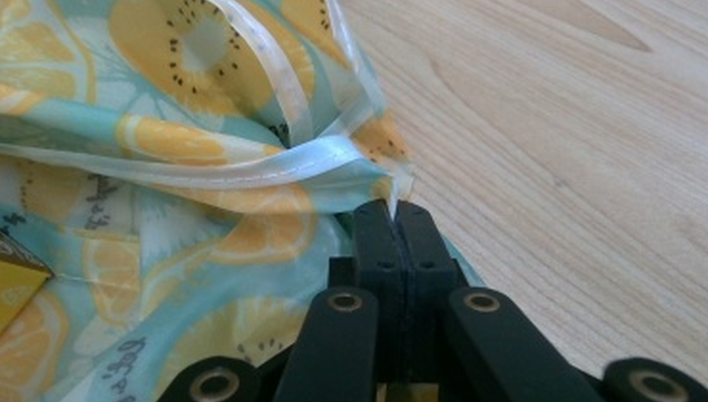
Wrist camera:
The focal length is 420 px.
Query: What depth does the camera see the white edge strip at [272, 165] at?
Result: 0.097 m
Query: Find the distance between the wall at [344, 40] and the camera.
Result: No wall in view, so I can't say.
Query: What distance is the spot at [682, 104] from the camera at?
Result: 0.138 m
